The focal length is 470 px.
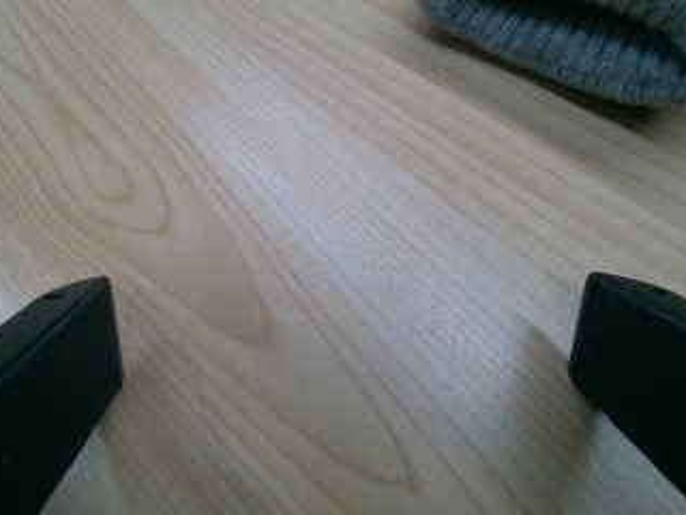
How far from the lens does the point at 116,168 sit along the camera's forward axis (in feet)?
0.380

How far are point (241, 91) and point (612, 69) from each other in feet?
0.316

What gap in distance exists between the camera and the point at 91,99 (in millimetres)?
125

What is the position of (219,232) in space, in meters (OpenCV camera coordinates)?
(-0.030, -0.006, 0.110)

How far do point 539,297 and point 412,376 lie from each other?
0.035 meters

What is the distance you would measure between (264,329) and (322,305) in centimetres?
1.4

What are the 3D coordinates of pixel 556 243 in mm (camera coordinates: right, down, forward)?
(50, -3, 115)

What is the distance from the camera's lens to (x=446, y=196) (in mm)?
119

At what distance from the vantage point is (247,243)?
0.358ft

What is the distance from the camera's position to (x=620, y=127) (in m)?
0.134

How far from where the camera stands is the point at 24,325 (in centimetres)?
6.2

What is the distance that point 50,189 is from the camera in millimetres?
111

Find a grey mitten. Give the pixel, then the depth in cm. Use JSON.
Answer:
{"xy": [601, 43], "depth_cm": 12.2}

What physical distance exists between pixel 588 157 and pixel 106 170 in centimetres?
12.6

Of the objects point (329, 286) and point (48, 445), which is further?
point (329, 286)

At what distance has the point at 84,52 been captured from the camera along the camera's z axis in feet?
0.437

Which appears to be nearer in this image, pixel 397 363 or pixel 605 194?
pixel 397 363

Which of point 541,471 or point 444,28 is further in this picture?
point 444,28
